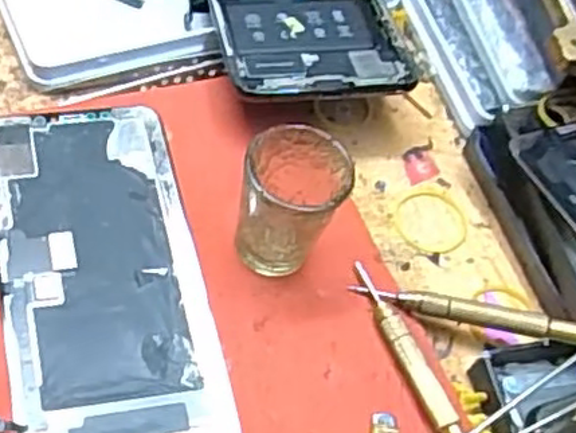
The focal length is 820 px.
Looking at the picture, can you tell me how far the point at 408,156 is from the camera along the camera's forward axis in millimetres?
363

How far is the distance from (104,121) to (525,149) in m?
0.16

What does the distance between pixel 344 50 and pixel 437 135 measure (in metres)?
0.06

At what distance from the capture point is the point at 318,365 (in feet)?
0.96

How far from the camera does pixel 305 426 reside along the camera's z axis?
27.7 centimetres

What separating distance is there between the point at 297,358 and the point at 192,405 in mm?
43

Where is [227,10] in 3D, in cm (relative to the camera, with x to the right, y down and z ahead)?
(-2.7, -8.8, 36.3)

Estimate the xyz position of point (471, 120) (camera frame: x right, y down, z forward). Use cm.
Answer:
(7.6, -3.9, 36.7)

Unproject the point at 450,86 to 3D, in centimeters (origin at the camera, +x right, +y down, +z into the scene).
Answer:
(6.9, -5.6, 38.1)

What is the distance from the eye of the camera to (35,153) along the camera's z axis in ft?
1.03

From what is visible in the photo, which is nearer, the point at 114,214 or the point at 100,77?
the point at 114,214

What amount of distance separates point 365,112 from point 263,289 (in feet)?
0.34

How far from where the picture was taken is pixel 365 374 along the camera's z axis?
29.3 cm

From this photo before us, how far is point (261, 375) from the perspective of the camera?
28.4cm

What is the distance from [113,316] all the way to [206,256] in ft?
0.15

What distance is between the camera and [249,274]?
308 mm

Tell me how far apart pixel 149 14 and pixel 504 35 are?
0.15m

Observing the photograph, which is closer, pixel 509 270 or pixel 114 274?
pixel 114 274

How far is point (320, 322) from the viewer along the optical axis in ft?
0.99

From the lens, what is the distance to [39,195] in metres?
0.31

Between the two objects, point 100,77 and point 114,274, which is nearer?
point 114,274
